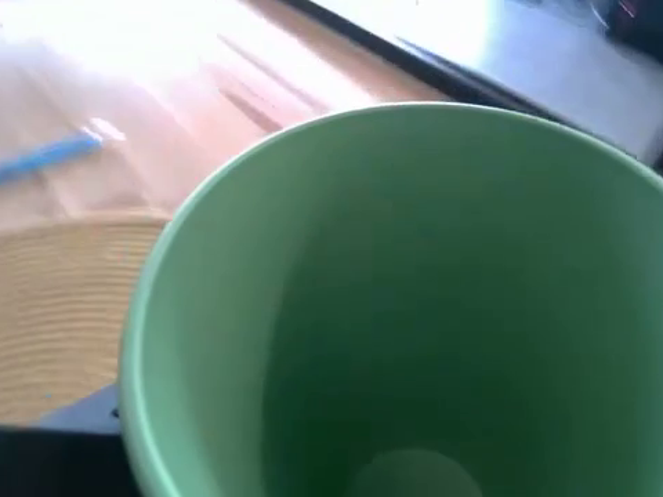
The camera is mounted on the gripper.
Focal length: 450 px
Q: What's the camera depth reading for the surface at 195,170?
1. 30.7cm
2. 47.6cm
3. 19.8cm
4. 12.7cm
A: 1
Q: Estimate, in the real 3D scene, the distance from the surface at 515,35 to the surface at 555,76.
1. 45.0cm
2. 27.6cm
A: 1
Q: When you look at this picture and think about how far things are from the camera, which would you say is nearer, the surface at 58,355 or the surface at 515,35?
1. the surface at 515,35
2. the surface at 58,355
A: 2
Q: I'd like to know how much farther the surface at 279,319 is than the surface at 649,413 from where the camera is.
1. 3.3cm
2. 2.1cm
3. 8.1cm
4. 5.1cm
A: 2
